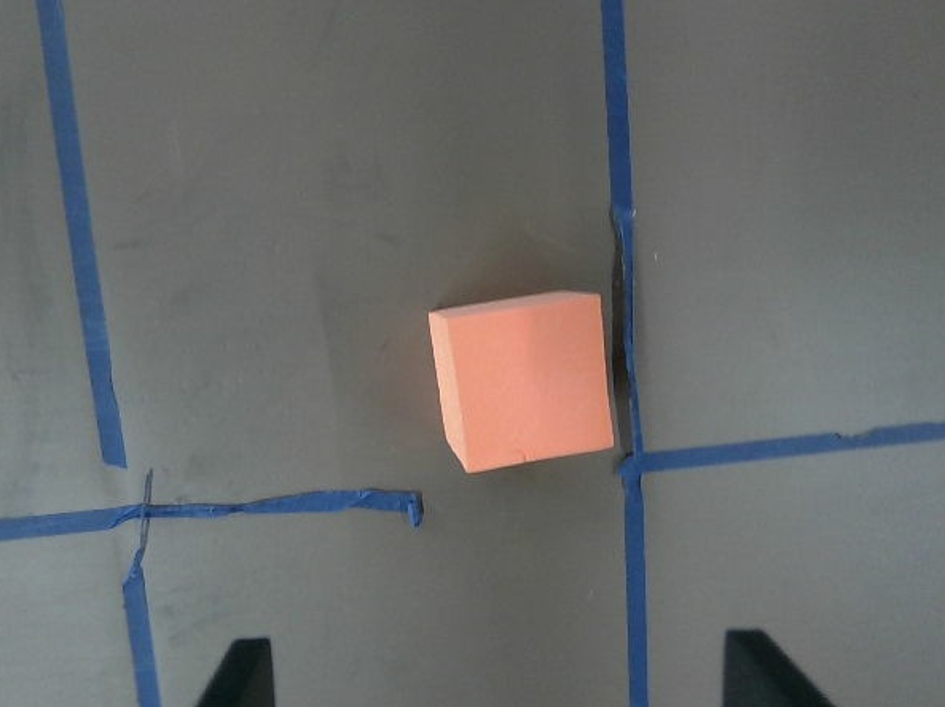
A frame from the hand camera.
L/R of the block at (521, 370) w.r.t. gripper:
right
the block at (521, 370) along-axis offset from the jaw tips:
5.0 in
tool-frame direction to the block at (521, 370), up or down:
up
